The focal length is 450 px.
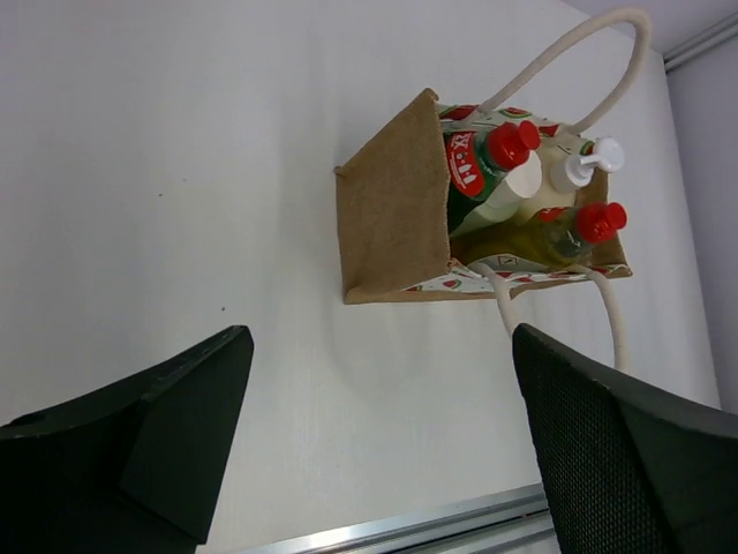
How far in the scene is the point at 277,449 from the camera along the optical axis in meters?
0.383

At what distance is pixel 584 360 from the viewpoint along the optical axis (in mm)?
108

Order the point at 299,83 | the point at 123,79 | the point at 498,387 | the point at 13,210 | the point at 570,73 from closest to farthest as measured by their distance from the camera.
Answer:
the point at 13,210
the point at 123,79
the point at 299,83
the point at 498,387
the point at 570,73

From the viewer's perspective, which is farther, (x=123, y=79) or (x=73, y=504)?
(x=123, y=79)

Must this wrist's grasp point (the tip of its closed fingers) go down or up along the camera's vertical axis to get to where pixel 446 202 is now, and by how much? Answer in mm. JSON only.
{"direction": "up", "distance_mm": 76}

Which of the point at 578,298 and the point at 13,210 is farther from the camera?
the point at 578,298

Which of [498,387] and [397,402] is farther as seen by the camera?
[498,387]

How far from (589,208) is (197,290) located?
0.314 m

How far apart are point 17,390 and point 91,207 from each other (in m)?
0.140

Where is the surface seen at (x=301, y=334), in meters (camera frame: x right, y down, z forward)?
(-0.067, 0.051, 0.409)

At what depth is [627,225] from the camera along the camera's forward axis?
69.1cm

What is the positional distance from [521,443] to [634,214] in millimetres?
423

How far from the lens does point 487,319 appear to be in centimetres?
52.1

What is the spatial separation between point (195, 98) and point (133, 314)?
19.7 centimetres

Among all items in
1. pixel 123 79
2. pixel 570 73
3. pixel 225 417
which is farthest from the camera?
pixel 570 73

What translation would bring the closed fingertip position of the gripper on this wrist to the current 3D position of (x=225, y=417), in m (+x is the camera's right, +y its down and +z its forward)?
(-0.043, 0.020, -0.023)

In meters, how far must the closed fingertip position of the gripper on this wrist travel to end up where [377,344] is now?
0.300

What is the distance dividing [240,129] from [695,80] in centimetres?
85.5

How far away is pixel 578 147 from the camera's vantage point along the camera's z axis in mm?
416

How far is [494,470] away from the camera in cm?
49.0

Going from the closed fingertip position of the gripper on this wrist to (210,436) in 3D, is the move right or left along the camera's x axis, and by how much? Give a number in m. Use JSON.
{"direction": "left", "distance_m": 0.043}

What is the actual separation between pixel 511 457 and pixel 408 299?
21.9 centimetres

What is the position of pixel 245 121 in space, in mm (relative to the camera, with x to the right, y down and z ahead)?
(-121, -145, 417)

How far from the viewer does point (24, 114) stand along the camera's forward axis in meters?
0.334

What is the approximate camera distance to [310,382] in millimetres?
406

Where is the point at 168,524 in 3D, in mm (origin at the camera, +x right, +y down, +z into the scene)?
(-43, 52, 94)

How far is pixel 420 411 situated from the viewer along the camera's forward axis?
0.457 metres
